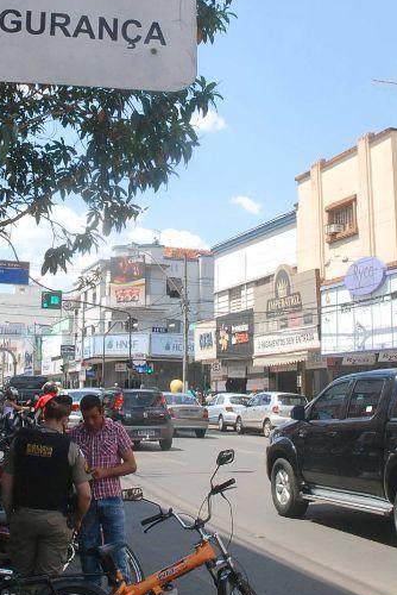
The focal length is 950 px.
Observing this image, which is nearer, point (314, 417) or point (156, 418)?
point (314, 417)

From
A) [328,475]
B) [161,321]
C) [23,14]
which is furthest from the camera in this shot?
[161,321]

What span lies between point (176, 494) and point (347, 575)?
6284mm

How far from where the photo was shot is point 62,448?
282 inches

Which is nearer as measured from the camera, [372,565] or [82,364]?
[372,565]

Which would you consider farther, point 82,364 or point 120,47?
point 82,364

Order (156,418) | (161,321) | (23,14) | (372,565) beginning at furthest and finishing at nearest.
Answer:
(161,321), (156,418), (372,565), (23,14)

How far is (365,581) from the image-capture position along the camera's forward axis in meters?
9.89

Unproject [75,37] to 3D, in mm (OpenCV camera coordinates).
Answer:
(-270, -570, 2038)

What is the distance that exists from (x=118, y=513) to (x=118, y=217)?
258 centimetres

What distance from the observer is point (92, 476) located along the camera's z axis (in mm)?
8120

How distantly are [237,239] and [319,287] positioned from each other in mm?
13104

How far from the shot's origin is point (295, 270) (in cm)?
4511

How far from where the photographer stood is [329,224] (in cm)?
4168

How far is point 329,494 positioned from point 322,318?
90.1ft

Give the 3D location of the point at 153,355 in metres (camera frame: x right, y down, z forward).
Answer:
(-3.24, 4.08, 69.51)

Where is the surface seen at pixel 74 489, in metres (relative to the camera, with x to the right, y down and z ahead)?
(-0.92, 1.40, 7.20)

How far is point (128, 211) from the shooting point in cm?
760

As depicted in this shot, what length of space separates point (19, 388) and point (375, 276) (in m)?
14.4

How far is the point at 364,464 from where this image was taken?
12.0 metres

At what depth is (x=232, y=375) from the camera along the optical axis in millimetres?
53249

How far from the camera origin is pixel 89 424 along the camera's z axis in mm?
8340

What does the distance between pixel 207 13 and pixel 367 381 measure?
6.64m
